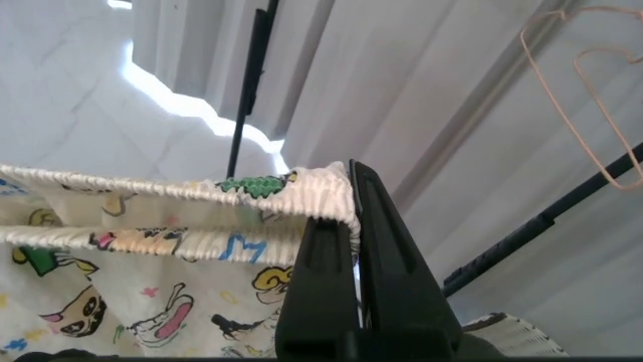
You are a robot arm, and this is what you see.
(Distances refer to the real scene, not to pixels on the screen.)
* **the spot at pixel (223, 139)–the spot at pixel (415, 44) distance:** 89 cm.
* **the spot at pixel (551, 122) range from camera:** 77 cm.
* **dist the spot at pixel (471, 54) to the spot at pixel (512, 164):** 31 cm.
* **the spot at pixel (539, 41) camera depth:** 74 cm.
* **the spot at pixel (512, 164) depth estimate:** 86 cm.
